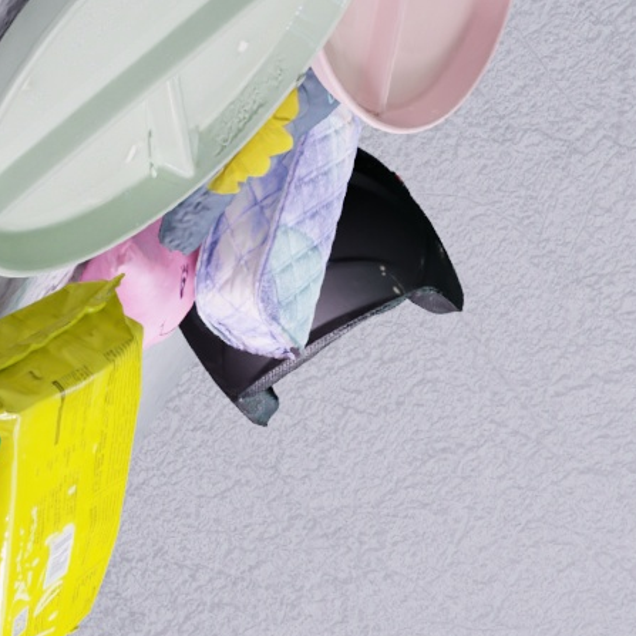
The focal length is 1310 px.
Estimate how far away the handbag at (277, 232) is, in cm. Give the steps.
Edges: (339, 106), (275, 358)
Real size: about 18.9 cm
Size in the image = sqrt((339 - 275)^2 + (358 - 106)^2) = 260 px
Depth = focal length * real size / size in the image = 1310 * 18.9 / 260 = 95.2 cm
